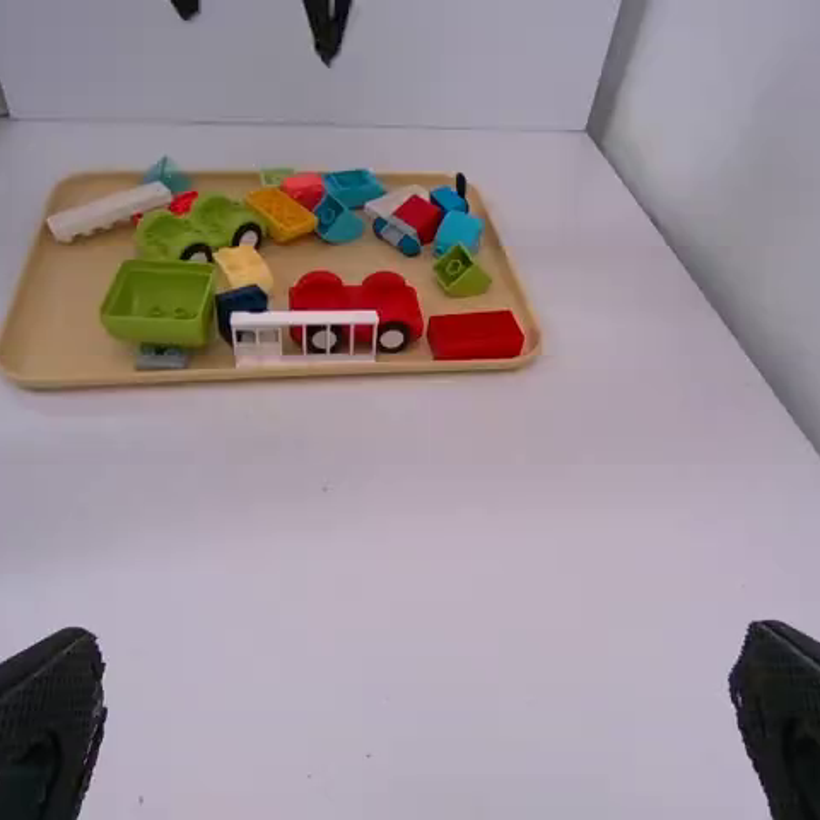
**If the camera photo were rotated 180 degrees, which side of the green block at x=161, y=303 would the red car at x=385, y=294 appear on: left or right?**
Left.

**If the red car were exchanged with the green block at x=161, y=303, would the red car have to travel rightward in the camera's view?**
No.

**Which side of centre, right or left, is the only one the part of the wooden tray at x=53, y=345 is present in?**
Left.

